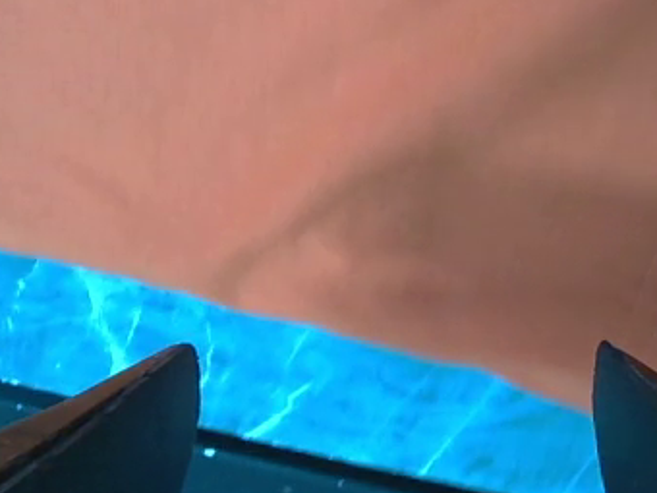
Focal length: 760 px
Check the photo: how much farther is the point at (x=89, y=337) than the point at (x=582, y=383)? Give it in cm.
4.4 centimeters
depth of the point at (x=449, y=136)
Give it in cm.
17.3 centimeters
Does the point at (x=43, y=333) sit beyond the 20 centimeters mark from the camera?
yes
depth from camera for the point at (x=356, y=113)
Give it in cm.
17.7 centimeters
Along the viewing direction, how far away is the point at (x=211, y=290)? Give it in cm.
21.3 centimeters
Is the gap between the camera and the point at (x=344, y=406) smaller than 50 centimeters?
yes
